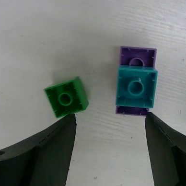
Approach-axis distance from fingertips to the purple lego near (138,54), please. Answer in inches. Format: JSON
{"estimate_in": 2.0}
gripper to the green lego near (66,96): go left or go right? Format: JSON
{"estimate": "left"}
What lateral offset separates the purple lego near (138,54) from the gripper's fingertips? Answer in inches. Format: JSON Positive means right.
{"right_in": 1.0}
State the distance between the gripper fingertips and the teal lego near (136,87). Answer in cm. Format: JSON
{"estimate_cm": 3.2}
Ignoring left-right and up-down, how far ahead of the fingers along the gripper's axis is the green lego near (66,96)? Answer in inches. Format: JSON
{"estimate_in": 1.4}
